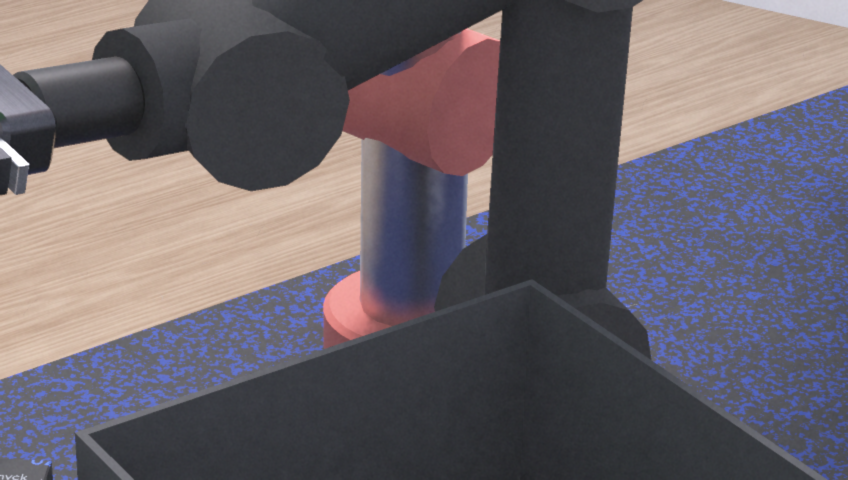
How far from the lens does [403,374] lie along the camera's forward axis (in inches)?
43.56

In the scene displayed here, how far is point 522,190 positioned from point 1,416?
0.417 m

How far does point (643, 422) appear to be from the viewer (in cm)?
108.3

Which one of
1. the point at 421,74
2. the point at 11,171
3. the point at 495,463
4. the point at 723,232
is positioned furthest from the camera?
the point at 723,232

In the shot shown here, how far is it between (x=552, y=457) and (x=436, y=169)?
0.280 m

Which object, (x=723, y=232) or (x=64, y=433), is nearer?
(x=64, y=433)

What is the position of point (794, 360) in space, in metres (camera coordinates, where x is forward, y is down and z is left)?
(1.498, 0.081, -0.249)

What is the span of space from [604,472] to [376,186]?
13.88 inches

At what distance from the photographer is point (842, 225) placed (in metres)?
1.671

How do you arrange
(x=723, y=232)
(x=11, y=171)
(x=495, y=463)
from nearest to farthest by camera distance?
(x=11, y=171) < (x=495, y=463) < (x=723, y=232)

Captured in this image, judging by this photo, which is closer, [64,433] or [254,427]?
[254,427]

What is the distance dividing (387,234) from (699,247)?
1.007 feet

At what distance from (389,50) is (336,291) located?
1.246 ft

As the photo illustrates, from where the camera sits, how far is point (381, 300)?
1.452 meters

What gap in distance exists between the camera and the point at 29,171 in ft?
3.517

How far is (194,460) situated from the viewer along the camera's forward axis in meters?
1.048

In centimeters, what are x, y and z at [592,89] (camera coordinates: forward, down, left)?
(115.7, -7.8, -8.7)

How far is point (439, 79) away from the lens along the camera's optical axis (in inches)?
53.04

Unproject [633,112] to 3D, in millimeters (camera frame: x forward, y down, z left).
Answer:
(3420, -196, -321)

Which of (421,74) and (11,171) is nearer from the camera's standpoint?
(11,171)

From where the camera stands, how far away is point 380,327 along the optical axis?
4.775 ft

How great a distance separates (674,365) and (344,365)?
0.458m

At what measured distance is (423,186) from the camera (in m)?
1.406
